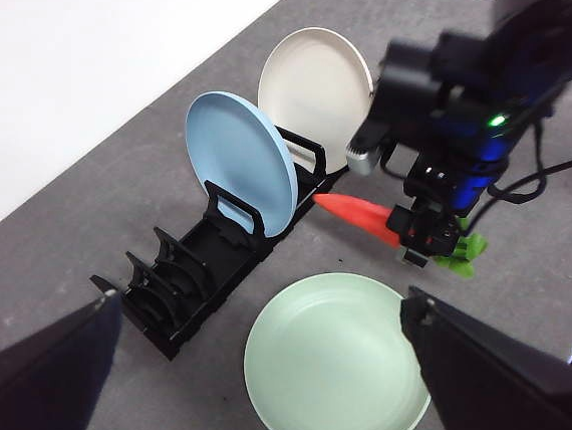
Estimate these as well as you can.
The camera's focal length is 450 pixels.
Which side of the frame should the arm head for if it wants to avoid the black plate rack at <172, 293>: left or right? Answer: right
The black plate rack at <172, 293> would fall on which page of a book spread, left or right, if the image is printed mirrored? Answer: right
